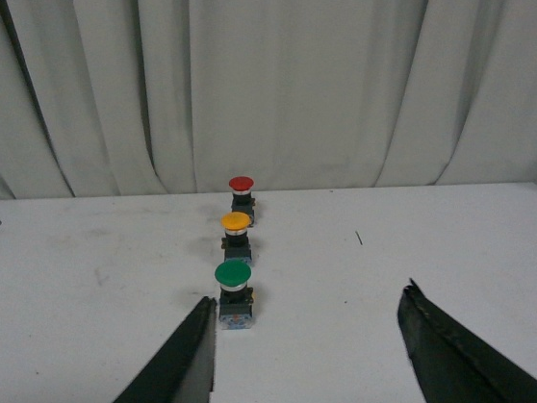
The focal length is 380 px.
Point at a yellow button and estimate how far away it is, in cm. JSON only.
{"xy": [233, 221], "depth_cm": 48.6}
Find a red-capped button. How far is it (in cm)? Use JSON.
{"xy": [242, 183], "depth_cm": 58.3}
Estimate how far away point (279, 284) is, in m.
0.49
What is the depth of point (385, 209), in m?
0.65
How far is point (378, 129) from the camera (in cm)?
63.9
